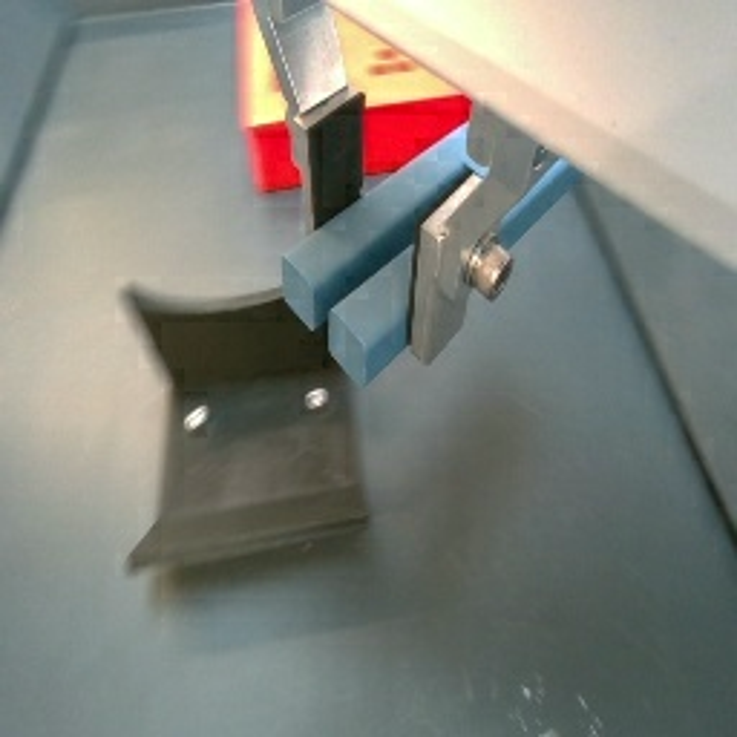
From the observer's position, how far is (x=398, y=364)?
1.017 feet

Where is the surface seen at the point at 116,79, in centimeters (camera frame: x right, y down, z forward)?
(-26.0, -23.2, 47.4)

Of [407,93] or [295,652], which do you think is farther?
[407,93]

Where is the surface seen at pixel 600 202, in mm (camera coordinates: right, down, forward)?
(193, -100, 358)

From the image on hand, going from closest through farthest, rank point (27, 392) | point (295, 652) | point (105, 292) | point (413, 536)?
point (295, 652)
point (413, 536)
point (27, 392)
point (105, 292)

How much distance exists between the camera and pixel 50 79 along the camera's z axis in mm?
475

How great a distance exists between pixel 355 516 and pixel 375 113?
250 millimetres

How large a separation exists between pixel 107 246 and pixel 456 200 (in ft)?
1.14

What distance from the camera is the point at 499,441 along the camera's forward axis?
28.3 cm

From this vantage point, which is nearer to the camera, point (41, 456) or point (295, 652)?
point (295, 652)

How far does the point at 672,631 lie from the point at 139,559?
0.27 metres

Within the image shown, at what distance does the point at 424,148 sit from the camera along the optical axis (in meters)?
0.39

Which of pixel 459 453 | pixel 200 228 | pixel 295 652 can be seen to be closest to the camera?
pixel 295 652

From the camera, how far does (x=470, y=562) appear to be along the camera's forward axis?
0.25 metres

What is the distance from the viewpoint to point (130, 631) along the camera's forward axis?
239 millimetres

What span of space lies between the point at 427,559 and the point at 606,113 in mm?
218

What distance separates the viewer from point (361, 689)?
0.23 metres

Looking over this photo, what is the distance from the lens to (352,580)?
24.9 cm

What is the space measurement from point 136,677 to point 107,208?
292 millimetres

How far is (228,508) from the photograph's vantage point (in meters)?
0.26

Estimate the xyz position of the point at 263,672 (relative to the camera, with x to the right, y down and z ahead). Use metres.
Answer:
(-0.050, 0.117, 0.229)

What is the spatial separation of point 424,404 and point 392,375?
0.086 ft

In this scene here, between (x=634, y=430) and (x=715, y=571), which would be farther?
(x=634, y=430)
